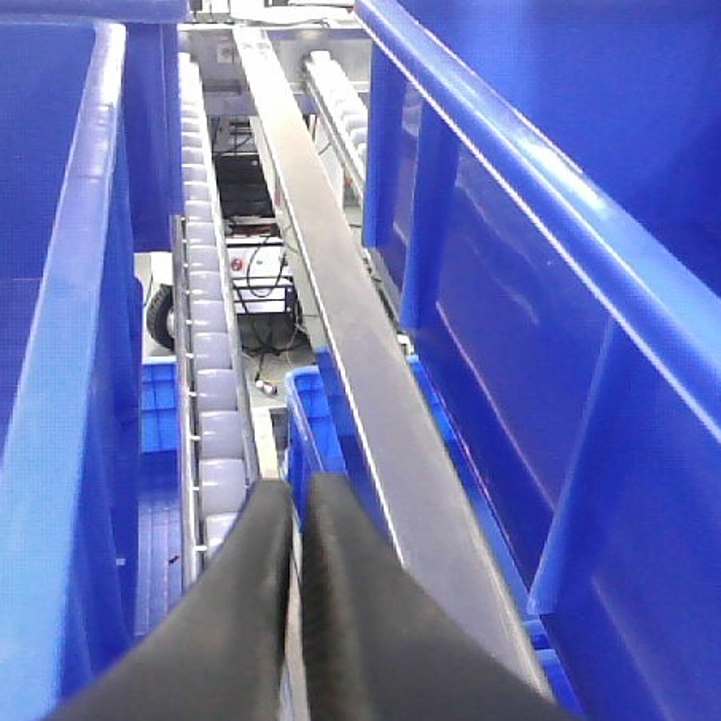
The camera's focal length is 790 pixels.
- Find the left/right offset of the steel rail near column 360, row 400 relative to the tips of the gripper. (in millimetres) Digits only. Use signs: + is left.
= -28
- How big is the gap between the gripper tips and the roller track near column 206, row 417 in millimetres? Digits only.
= 310
- Tell me whether the jaws would still fall short of the steel rail near column 360, row 400 once pushed 100 mm along their axis. Yes or no?
= yes
